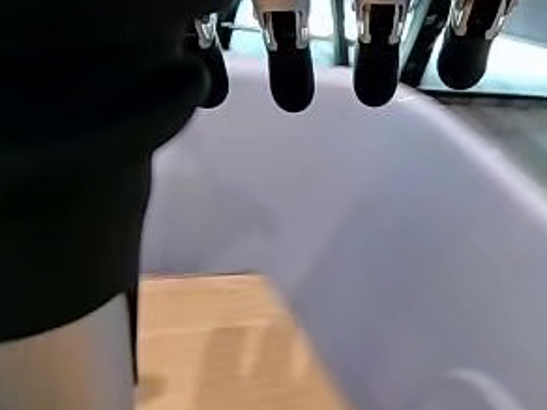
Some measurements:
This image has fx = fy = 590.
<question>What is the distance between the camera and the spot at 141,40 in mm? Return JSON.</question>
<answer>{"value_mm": 60}</answer>
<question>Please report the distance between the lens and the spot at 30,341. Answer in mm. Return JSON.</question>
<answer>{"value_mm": 76}</answer>
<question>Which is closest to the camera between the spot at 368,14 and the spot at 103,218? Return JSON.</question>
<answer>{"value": "spot at 103,218"}</answer>
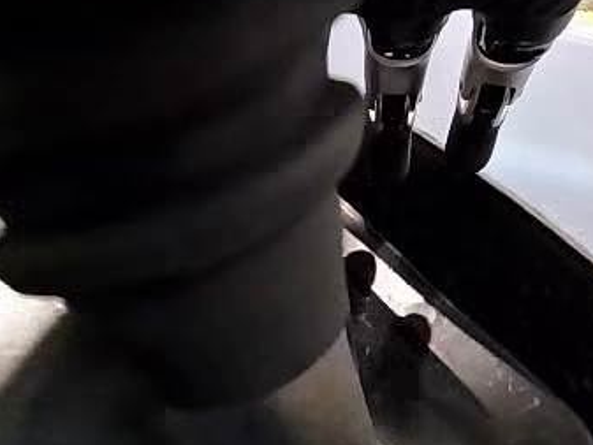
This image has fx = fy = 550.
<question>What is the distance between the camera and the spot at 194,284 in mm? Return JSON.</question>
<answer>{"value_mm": 65}</answer>
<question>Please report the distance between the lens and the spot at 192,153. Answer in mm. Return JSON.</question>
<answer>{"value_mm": 57}</answer>
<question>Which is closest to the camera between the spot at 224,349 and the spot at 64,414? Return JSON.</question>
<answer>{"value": "spot at 224,349"}</answer>
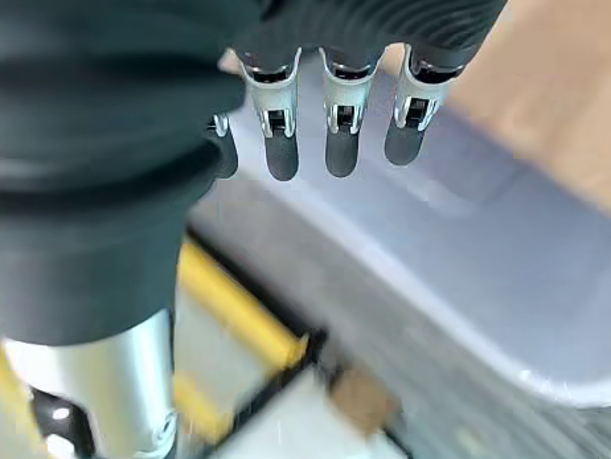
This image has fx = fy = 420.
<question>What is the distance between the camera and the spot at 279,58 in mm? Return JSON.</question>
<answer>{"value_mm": 122}</answer>
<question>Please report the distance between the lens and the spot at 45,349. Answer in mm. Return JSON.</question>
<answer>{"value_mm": 67}</answer>
